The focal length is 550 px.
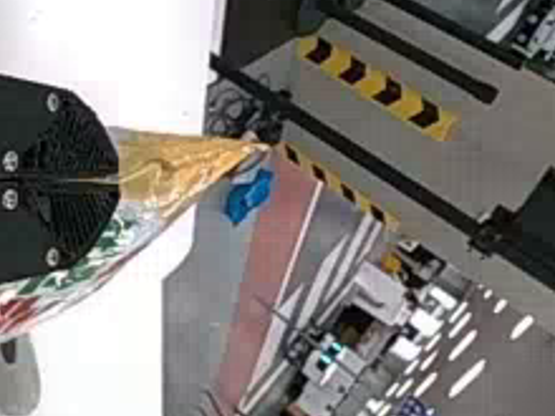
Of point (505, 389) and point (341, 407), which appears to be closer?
point (505, 389)

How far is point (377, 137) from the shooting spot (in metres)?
2.522

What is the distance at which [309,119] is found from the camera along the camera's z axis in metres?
1.680

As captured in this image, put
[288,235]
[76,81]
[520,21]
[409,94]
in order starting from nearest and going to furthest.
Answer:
[76,81] < [409,94] < [288,235] < [520,21]

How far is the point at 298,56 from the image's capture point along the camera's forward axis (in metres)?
2.553

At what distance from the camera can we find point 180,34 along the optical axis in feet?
1.714

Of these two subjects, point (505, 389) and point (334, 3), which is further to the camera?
point (505, 389)

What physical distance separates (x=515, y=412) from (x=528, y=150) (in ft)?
15.643

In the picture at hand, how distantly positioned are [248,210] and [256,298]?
2026mm

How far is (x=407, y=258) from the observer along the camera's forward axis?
11428 mm

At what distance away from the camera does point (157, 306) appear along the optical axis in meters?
1.036

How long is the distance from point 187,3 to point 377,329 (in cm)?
1134.8

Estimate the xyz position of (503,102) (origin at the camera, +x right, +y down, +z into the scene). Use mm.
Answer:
(1063, -500, 2522)

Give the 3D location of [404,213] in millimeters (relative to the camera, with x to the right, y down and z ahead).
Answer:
(623, 23, 2665)

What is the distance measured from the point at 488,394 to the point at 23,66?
7.906 m

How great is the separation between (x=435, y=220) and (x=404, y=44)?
857 mm

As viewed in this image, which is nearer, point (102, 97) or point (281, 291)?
point (102, 97)

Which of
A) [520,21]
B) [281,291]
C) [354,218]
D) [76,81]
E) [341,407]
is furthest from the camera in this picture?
[341,407]

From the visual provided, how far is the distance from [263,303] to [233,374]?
4.198 feet

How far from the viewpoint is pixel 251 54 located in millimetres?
2223

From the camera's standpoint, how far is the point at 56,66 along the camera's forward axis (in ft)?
1.395

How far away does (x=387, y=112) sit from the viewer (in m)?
2.426

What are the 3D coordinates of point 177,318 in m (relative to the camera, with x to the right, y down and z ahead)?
(-0.617, 0.688, 3.461)
